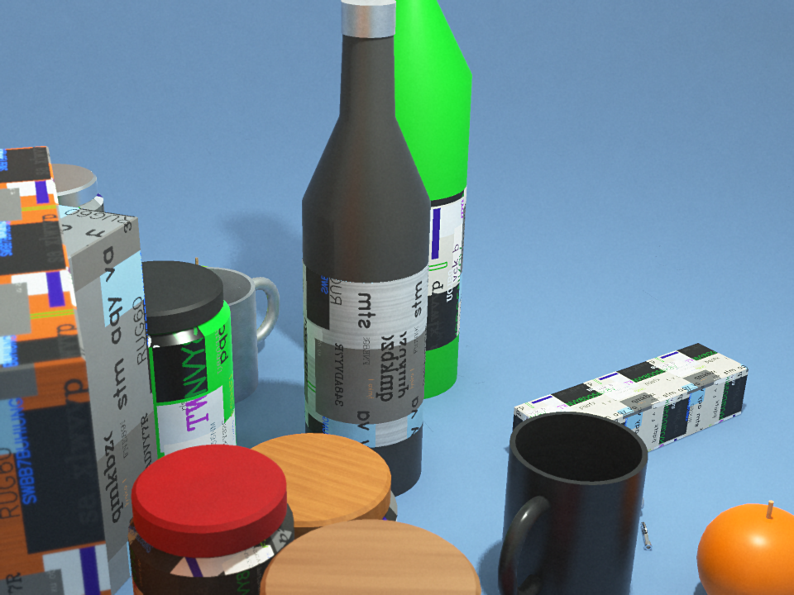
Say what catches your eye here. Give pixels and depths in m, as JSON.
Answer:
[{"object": "mug", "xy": [571, 513], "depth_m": 0.548}, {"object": "bottle", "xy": [367, 261], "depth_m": 0.609}]

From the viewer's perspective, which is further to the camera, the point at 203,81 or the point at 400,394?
the point at 203,81

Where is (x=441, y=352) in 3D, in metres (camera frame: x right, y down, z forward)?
(0.032, 0.040, 0.788)

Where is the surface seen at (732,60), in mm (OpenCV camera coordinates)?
(605, -427, 1943)

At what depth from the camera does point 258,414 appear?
771 millimetres

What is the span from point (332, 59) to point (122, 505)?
1.40 m

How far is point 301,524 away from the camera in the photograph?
0.49 m

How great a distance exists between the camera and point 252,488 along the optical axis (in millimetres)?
423

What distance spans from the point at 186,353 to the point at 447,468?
0.19 m

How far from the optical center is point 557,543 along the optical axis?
1.830ft

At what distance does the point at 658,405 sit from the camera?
2.371 feet

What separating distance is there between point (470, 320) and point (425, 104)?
0.27 metres

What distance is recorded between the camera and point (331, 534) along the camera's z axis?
406mm

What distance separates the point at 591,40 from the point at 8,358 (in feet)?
6.45

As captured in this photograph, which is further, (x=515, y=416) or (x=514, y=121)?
(x=514, y=121)

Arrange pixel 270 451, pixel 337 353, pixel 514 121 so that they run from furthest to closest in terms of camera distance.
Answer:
pixel 514 121 > pixel 337 353 > pixel 270 451

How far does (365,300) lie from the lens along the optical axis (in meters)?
0.62

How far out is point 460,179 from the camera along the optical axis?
745mm
